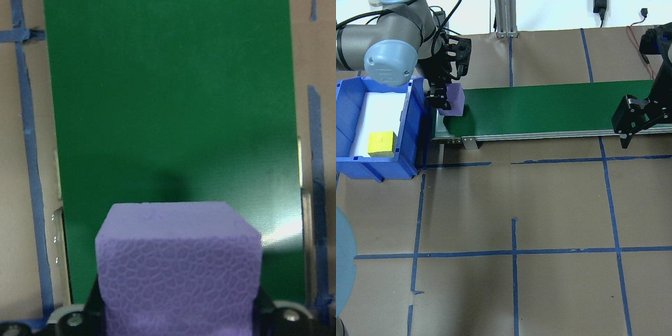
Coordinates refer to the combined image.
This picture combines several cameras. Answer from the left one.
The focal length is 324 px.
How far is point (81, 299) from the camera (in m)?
0.206
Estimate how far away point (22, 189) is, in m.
0.276
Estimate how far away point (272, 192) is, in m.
0.200
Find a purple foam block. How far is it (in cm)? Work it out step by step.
Location: (178, 269)
Edges: (97, 268), (261, 268)
Size in pixels = 261 - 97 = 164 px
Physical size ≈ 6.2 cm
Depth = focal length × physical size / size in pixels = 324 × 6.2 / 164 = 12.2 cm
